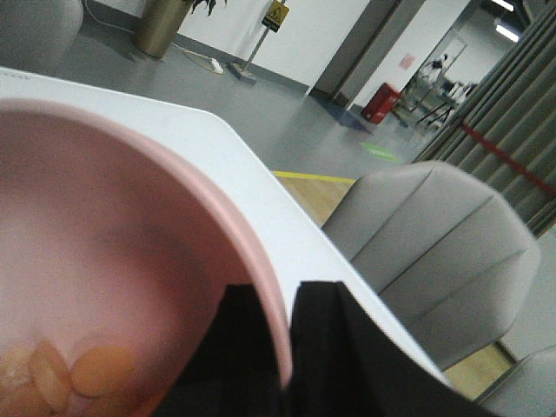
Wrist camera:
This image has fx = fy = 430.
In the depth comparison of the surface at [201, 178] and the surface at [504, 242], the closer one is the surface at [201, 178].
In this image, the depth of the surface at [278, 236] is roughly 63 centimetres.
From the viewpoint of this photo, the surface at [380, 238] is 113 centimetres away.
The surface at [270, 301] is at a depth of 9 centimetres.
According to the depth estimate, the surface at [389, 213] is 111 centimetres from the camera.
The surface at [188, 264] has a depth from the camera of 15 centimetres.
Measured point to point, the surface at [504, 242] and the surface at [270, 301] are 107 centimetres apart.
